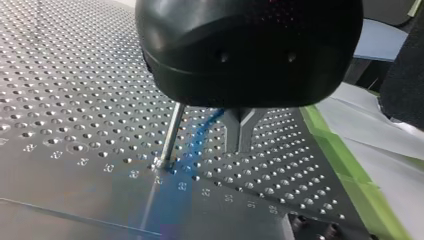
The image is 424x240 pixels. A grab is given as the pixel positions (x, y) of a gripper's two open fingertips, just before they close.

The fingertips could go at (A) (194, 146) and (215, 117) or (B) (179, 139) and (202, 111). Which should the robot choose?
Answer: A

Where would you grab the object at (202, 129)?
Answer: [[192, 124], [216, 134]]

